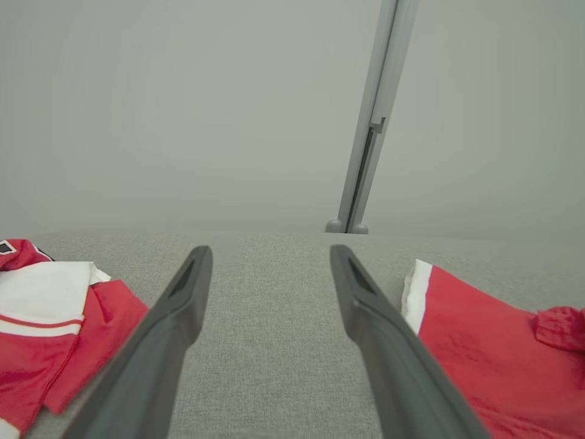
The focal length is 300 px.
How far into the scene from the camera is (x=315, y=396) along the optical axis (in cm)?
21.0

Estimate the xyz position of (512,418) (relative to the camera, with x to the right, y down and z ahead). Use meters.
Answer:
(0.146, 0.131, 0.190)

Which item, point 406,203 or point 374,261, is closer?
point 374,261

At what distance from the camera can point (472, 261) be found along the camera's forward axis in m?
0.42

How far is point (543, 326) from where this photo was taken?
25.1 cm

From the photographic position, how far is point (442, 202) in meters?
0.79

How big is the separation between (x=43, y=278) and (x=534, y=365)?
400 millimetres

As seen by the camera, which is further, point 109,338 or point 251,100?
point 251,100

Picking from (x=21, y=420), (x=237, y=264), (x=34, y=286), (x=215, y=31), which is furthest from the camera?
(x=215, y=31)

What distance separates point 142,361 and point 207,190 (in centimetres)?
68.9

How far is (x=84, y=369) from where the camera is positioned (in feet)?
0.62

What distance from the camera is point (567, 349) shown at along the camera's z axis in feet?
0.77

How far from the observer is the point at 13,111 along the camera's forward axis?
23.34 inches

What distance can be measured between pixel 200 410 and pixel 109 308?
0.353 feet

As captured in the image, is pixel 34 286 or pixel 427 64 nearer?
pixel 34 286

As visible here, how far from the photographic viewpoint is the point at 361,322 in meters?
0.08

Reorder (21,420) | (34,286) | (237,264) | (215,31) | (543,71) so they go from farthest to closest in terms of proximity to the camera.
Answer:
(543,71), (215,31), (237,264), (34,286), (21,420)

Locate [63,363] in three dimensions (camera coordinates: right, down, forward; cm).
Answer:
(-15.8, 9.9, 19.0)

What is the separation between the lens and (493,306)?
0.859ft

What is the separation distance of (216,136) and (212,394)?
57.2cm

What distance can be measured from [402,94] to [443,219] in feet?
1.14

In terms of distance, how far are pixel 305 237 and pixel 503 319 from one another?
254mm

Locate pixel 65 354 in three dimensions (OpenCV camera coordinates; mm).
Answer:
(-160, 95, 194)
